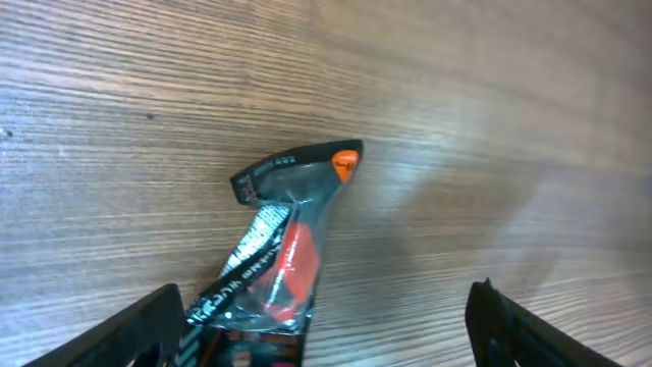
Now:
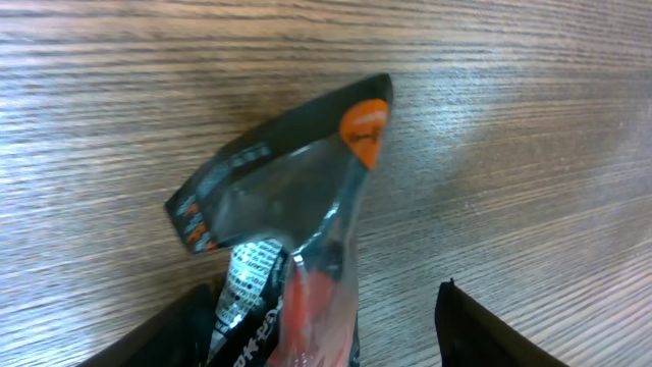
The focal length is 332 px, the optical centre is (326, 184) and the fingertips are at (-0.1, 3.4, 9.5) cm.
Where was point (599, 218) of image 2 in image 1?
[508, 257]
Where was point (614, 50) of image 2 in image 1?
[513, 145]
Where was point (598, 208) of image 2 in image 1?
[507, 249]
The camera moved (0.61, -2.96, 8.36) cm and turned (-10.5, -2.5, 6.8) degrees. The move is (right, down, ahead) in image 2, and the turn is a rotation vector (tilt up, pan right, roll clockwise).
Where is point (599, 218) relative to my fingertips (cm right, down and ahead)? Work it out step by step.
Match in image 1: (508, 257)
Lens distortion: small
Without the rotation = (508, 257) rotated by (10.5, 2.5, -6.8) degrees = (528, 173)
Shift in x = 528 − 599 = -71 px
Pixels from centre = 528 − 326 = 202 px
Depth = (focal length × move right − pixels from centre × move ahead) ÷ shift = (332 × 0.61 − 202 × 8.36) ÷ (-71) = (202.52 − 1688.72) ÷ (-71) = -1486.2 ÷ (-71) = 20.9 cm
Right of the camera ≈ 17.4 cm
Down from the camera ≈ 2.2 cm
Offset = (right, down, depth) − fingertips = (17.4, 2.2, 20.9) − (-0.1, 3.4, 9.5) = (17.5, -1.2, 11.4) cm
If I closed now, would that point be between the fingertips? no
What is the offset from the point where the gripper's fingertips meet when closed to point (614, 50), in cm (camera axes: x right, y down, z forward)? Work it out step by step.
Match in image 1: (513, 145)
Lens distortion: small
Without the rotation = (513, 145) rotated by (10.5, 2.5, -6.8) degrees = (532, 55)
Shift in x = 532 − 614 = -82 px
Pixels from centre = 532 − 326 = 206 px
Depth = (focal length × move right − pixels from centre × move ahead) ÷ shift = (332 × 0.61 − 206 × 8.36) ÷ (-82) = (202.52 − 1722.16) ÷ (-82) = -1519.64 ÷ (-82) = 18.5 cm
Right of the camera ≈ 16.3 cm
Down from the camera ≈ -7.6 cm
Offset = (right, down, depth) − fingertips = (16.3, -7.6, 18.5) − (-0.1, 3.4, 9.5) = (16.4, -11.0, 9.0) cm
If I closed now, would that point be between the fingertips? no
